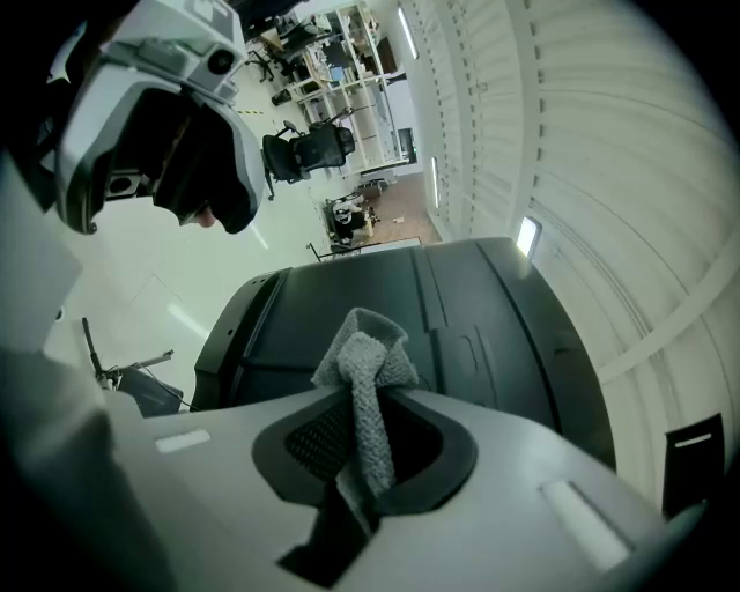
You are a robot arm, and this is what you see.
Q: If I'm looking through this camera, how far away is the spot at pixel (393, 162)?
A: Approximately 363 centimeters.
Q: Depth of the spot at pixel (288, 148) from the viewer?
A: Roughly 154 centimeters.
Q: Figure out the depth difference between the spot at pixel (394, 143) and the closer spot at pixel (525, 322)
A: 314 centimeters.
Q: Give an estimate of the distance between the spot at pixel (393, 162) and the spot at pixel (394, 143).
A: Just about 45 centimeters.
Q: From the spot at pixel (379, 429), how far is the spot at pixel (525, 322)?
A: About 25 centimeters, straight-line.
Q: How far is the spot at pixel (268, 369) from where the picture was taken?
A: Estimated at 25 centimeters.
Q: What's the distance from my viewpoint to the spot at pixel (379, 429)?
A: The depth is 8 centimeters.
